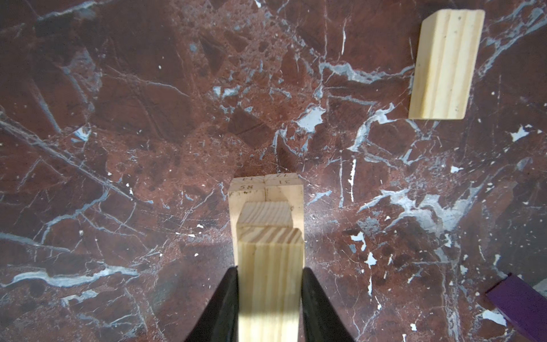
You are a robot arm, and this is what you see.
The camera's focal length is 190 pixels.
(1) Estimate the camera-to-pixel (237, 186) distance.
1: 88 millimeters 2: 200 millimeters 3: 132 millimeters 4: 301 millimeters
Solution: 3: 132 millimeters
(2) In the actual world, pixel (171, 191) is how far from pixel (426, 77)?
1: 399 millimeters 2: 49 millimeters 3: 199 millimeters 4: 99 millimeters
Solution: 3: 199 millimeters
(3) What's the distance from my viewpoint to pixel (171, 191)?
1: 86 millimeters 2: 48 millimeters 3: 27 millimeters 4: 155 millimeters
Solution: 4: 155 millimeters
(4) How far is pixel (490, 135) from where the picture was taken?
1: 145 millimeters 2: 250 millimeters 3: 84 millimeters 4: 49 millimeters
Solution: 1: 145 millimeters
